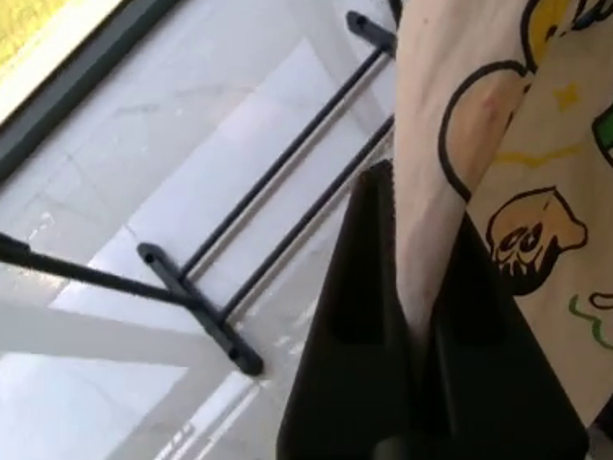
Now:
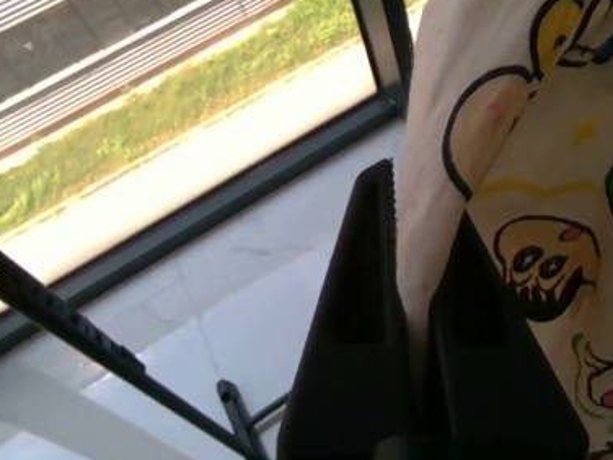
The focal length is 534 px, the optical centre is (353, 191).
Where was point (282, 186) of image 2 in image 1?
[153, 33]
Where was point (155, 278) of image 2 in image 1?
[43, 165]
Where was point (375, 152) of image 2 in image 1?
out of view
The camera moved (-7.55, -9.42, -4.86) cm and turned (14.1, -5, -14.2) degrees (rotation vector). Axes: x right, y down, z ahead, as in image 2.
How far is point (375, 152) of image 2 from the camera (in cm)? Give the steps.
Match in image 1: out of view, so can't triangulate
Depth ≈ 105.4 cm
